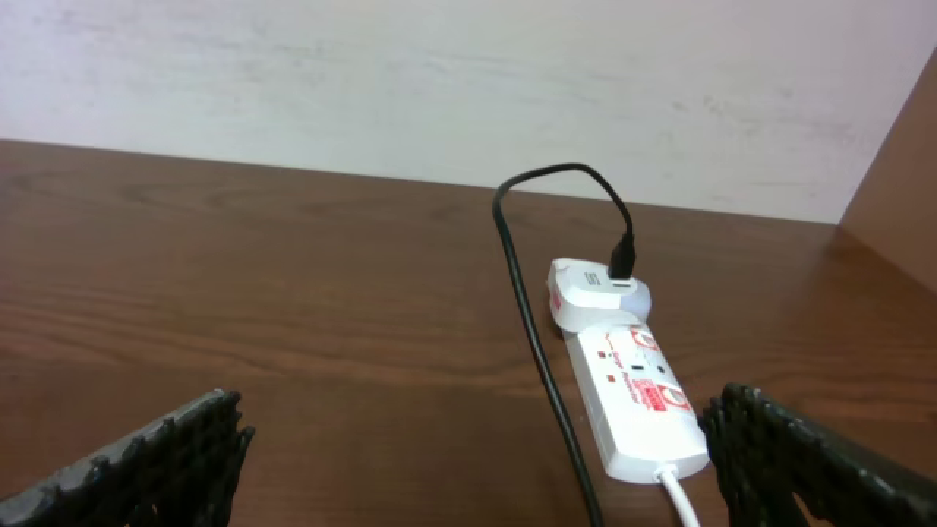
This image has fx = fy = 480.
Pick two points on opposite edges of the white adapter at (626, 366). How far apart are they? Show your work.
Physical span: about 6.0 cm
Opposite edges: (577, 383), (662, 354)
Span in the image = sqrt((662 - 577)^2 + (383 - 354)^2) = 90 px
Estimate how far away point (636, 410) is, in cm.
27.9
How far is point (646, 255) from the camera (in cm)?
49.8
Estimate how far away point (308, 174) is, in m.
0.585
